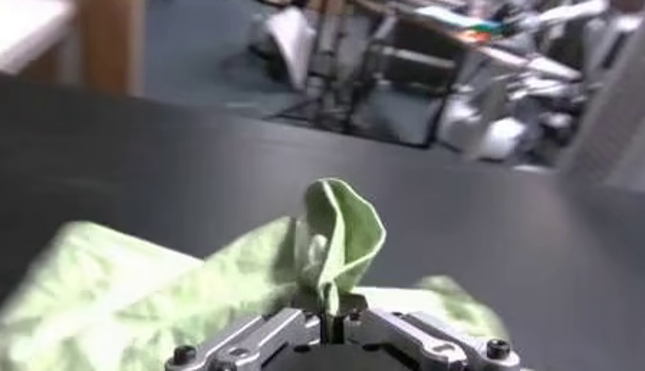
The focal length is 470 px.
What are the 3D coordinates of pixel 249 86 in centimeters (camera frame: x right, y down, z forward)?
(-49.1, -65.5, 314.0)

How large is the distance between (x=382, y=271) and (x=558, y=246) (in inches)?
9.82

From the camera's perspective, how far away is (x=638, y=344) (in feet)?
1.409

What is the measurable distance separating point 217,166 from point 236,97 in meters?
2.524

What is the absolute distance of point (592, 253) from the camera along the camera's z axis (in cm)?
55.4

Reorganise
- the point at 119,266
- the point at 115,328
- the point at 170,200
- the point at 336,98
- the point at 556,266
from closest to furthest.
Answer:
1. the point at 115,328
2. the point at 119,266
3. the point at 170,200
4. the point at 556,266
5. the point at 336,98

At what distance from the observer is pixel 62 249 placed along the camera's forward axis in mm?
328

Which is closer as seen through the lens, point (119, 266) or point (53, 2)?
point (119, 266)

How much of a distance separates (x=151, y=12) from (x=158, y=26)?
1.497ft

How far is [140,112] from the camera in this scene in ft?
1.829

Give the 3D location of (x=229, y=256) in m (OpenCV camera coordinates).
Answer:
(-0.066, 0.050, 0.332)

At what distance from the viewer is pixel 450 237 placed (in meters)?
0.500

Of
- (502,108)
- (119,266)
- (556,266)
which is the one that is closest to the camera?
(119,266)

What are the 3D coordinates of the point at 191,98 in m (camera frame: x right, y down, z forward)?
(-0.773, -0.512, 2.765)

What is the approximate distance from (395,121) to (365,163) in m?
2.748

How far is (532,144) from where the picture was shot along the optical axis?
131.06 inches

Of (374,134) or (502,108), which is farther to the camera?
(374,134)

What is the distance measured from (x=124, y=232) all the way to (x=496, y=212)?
1.389 feet

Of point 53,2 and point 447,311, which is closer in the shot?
point 447,311

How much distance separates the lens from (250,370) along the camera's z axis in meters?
0.158

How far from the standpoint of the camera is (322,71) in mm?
3463

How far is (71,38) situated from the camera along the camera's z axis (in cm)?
106.0

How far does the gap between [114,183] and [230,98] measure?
100.15 inches
